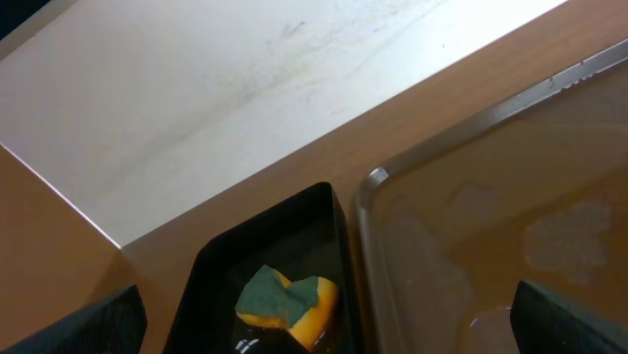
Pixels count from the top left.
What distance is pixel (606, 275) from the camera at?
22.1 cm
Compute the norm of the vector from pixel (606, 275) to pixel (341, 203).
27.3 cm
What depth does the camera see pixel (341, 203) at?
44.9 cm
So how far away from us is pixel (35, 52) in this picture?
58.2 cm
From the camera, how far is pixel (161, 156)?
66.3 cm
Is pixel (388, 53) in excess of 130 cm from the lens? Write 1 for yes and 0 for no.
0
